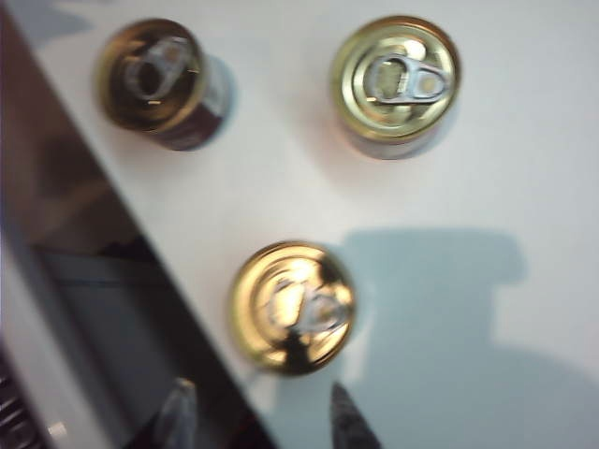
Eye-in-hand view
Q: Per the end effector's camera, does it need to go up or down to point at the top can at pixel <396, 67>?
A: Move up in the image.
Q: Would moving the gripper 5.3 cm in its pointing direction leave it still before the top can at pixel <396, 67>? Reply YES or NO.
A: YES
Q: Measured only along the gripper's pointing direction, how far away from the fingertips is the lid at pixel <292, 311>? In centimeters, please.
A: Around 7.3 cm to go.
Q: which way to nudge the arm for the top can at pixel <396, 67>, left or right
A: It's right for the top can at pixel <396, 67>.
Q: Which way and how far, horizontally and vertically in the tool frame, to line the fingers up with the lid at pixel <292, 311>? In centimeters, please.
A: You'd move 0.2 cm right and 4.5 cm down.
